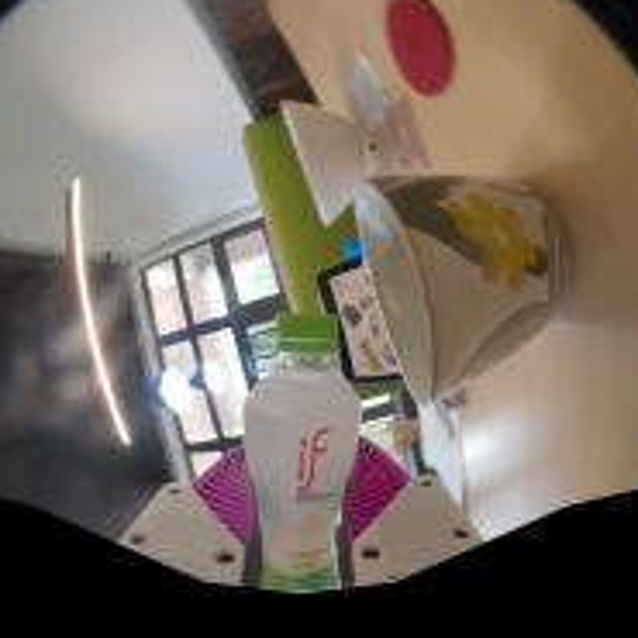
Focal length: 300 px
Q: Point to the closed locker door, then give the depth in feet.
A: This photo doesn't show any closed locker door.
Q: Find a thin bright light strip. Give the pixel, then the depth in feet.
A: <91, 319>, 3.2 feet
